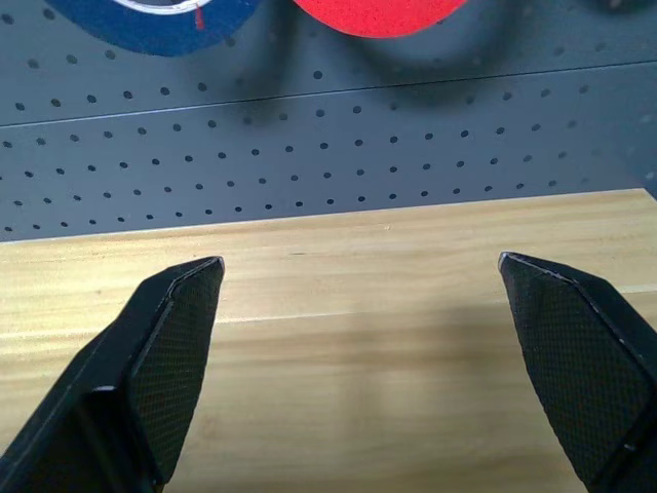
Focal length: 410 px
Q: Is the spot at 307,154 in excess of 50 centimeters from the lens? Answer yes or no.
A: No
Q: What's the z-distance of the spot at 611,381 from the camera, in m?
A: Estimated at 0.064 meters.
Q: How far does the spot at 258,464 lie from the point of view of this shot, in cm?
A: Its depth is about 18.7 centimeters.
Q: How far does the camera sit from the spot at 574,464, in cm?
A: I'd estimate 7.3 centimeters.
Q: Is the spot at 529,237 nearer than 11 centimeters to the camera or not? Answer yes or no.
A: No
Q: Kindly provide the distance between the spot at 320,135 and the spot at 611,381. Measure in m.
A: Around 0.237 meters, point to point.
